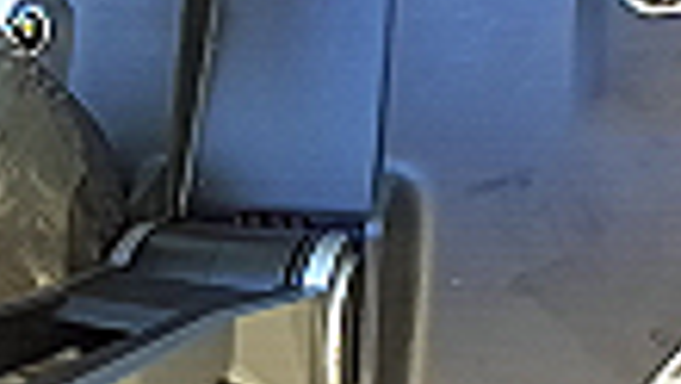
Is point column 492, row 139 more than 20 centimetres from where the picture was taken? Answer yes or no. Yes
From this vantage point, how far off is point column 65, row 226 (cm)? Number only. 34.7
How far is point column 646, row 238 beyond point column 46, row 188 as seen from the camera (cm)? Number only. 5.0
Please give distance of point column 646, row 238 from point column 145, row 356. (Unit: cm) Number only. 31.5
Seen from the camera, which is farther off, point column 455, row 151 or point column 145, row 356? point column 455, row 151
distance camera point column 473, row 65
(Unit: cm) Number only. 41.2
